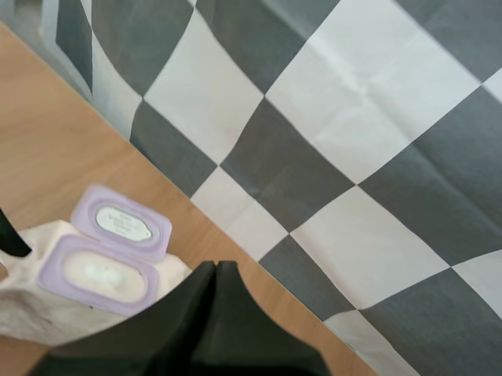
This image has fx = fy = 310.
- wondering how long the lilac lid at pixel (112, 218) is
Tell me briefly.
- 110 millimetres.
